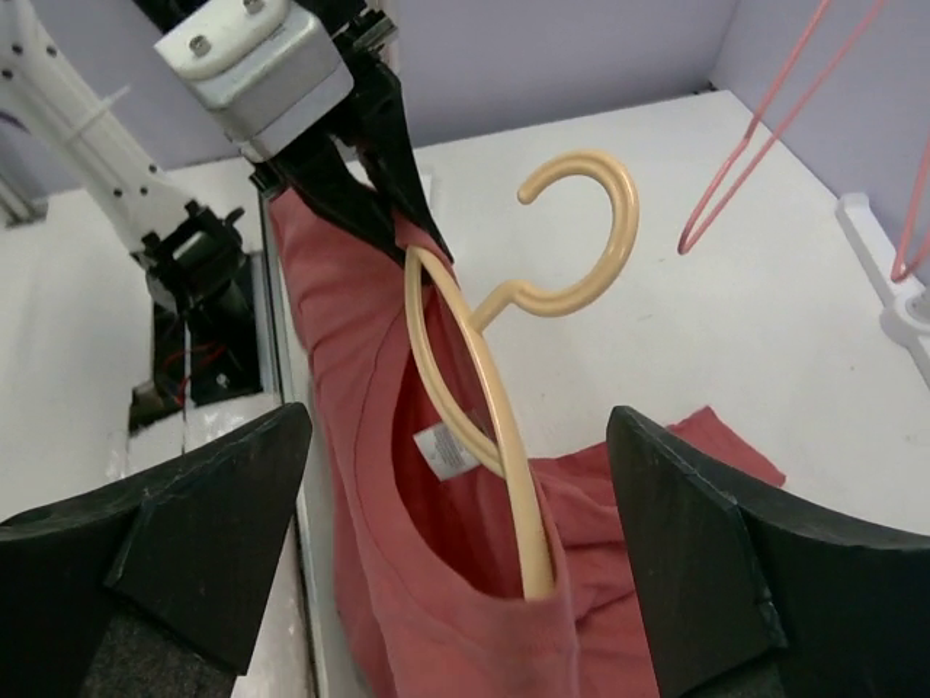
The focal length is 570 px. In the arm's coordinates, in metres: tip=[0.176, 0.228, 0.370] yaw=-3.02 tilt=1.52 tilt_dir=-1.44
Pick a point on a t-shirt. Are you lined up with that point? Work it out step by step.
T-shirt: at (438, 618)
Where the gripper would land if it went straight down: (477, 650)
Gap right in the picture ≈ -0.012 m
Gap up in the picture ≈ -0.025 m (as if seen from straight overhead; perspective puts the point's pixel above the landing spot)
Picture right, in the arm's axes = (cos(yaw), sin(yaw)) = (cos(-3.02), sin(-3.02)) = (-0.993, -0.121)
Picture up, in the arm's axes = (-sin(yaw), cos(yaw)) = (0.121, -0.993)
Move = gap right · picture right + gap up · picture up = -0.012 · (-0.993, -0.121) + (-0.025) · (0.121, -0.993) = (0.009, 0.026) m
New position = tip + move = (0.176, 0.228) + (0.009, 0.026) = (0.185, 0.254) m
Distance to move = √(0.009² + 0.026²) = 0.028 m
Lined up (within 0.02 m)? 0.028 ≥ 0.02, so no
